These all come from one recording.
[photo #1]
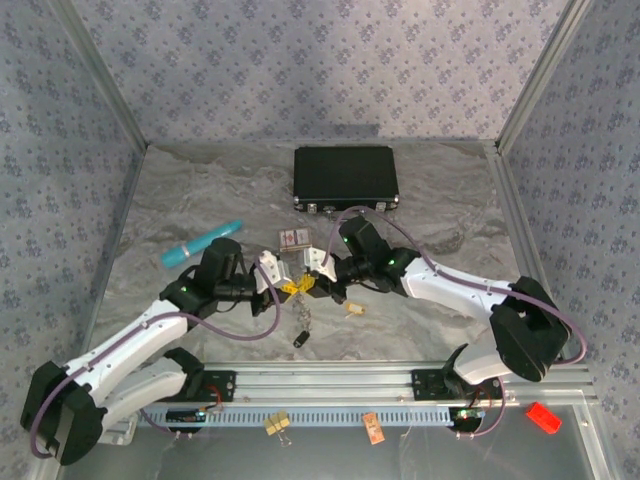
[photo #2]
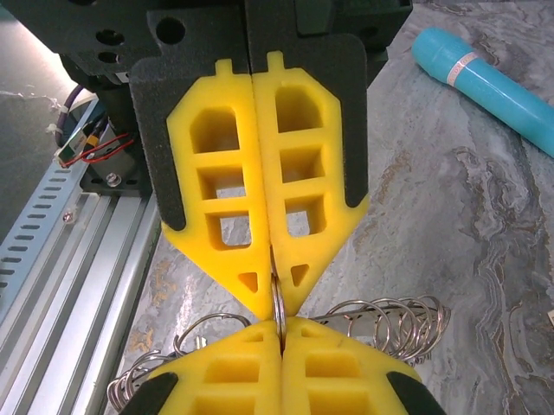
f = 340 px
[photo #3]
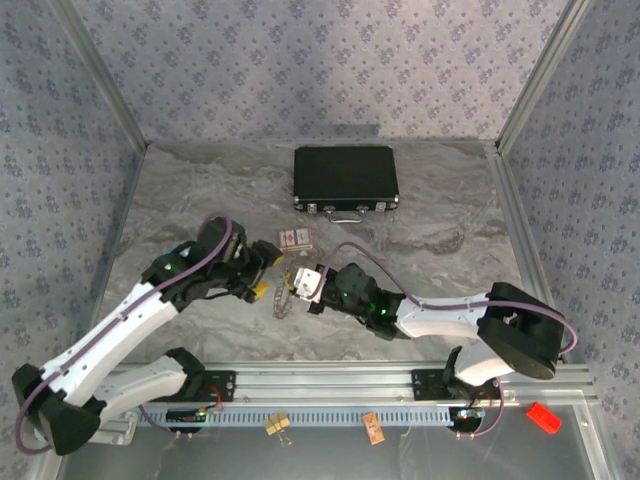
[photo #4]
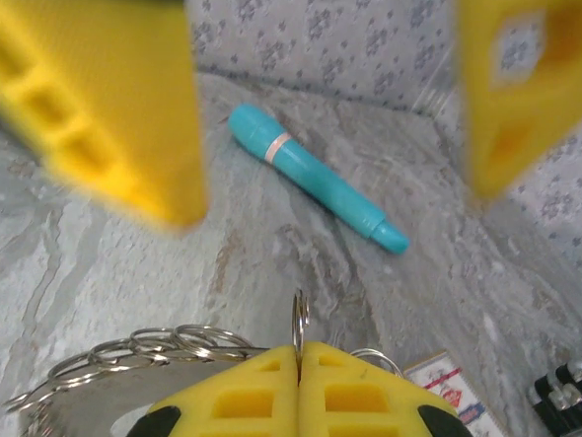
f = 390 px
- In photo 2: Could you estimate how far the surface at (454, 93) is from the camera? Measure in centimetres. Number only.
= 37.5
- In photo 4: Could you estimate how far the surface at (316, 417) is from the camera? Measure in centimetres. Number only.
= 6.1
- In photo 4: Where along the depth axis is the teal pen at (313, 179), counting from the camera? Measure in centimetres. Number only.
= 40.1
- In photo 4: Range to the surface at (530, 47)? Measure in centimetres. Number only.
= 61.8
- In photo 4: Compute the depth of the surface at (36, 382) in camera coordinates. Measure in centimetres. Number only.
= 20.8
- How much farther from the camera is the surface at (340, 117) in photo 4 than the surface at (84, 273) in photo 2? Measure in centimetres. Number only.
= 32.9
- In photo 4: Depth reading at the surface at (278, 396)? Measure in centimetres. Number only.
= 6.8
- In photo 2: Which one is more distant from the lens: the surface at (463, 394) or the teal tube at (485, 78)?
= teal tube at (485, 78)
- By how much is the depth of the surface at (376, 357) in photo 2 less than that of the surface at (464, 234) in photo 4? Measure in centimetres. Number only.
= 41.5
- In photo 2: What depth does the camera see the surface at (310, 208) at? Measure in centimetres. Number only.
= 9.4
